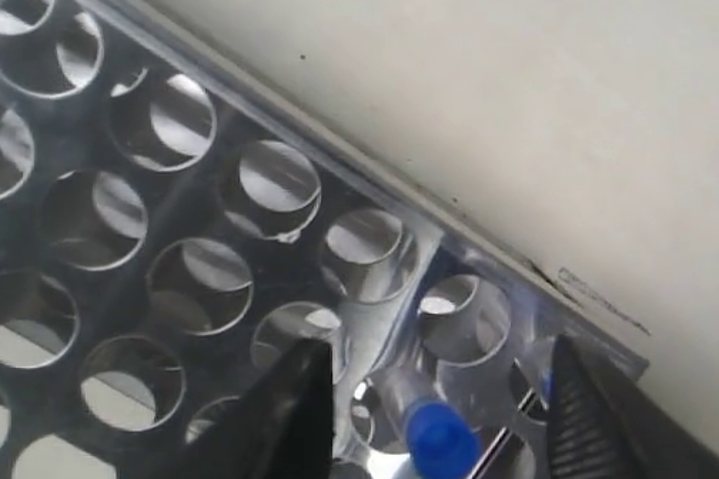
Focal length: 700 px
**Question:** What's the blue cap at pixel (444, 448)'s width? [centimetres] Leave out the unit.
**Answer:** 1.6

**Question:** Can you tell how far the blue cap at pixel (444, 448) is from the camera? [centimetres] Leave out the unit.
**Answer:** 12.9

